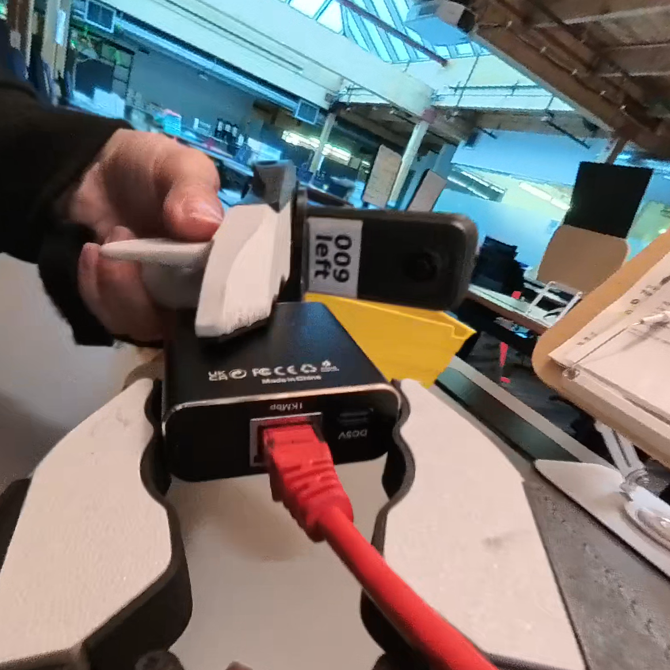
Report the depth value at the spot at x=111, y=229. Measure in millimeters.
I'd say 212 mm.
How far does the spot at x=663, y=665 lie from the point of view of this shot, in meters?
Roughly 0.060 m from the viewpoint.
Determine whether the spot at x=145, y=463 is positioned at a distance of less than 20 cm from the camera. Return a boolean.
True
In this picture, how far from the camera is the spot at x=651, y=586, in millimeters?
Maybe 366 mm.
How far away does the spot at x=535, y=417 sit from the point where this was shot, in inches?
Around 26.9 in.
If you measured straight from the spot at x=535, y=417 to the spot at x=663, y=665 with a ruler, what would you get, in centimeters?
That's roughly 67.0 cm.
